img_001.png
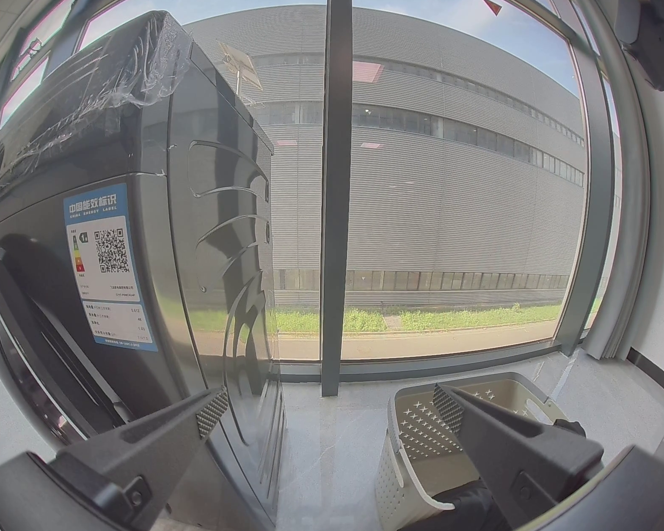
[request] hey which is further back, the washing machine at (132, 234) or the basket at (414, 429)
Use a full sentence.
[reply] Checking the washing machine at (132, 234) against the basket at (414, 429), the farther from the camera turns out to be the basket.
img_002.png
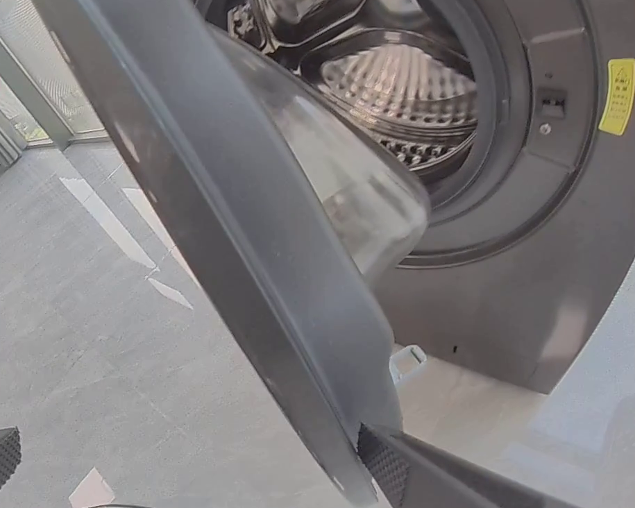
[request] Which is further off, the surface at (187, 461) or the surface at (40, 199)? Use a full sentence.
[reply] Between the surface at (40, 199) and the surface at (187, 461), the one that lies farther from the camera is the surface at (40, 199).
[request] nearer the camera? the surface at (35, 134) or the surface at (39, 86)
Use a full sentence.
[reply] In the comparison between the surface at (35, 134) and the surface at (39, 86), the closer to the camera is the surface at (39, 86).
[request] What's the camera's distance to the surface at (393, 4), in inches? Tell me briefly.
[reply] The scene depth at the surface at (393, 4) is 19.1 inches.
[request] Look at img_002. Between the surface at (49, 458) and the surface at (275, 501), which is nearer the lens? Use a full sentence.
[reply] Looking at the surface at (275, 501) and the surface at (49, 458), what sits nearer the lens is the surface at (275, 501).
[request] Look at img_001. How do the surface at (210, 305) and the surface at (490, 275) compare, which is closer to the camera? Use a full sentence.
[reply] Comparing the surface at (210, 305) and the surface at (490, 275), the smaller distance from the camera belongs to the surface at (210, 305).
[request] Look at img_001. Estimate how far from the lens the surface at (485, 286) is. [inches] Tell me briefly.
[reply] The scene depth at the surface at (485, 286) is 33.0 inches.
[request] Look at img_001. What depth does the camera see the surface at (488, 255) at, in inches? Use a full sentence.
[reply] The estimated depth of the surface at (488, 255) from the camera is 31.6 inches.
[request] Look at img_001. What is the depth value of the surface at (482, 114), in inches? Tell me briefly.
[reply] The depth of the surface at (482, 114) is 26.1 inches.
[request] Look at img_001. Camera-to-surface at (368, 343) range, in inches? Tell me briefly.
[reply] The scene depth at the surface at (368, 343) is 34.2 inches.
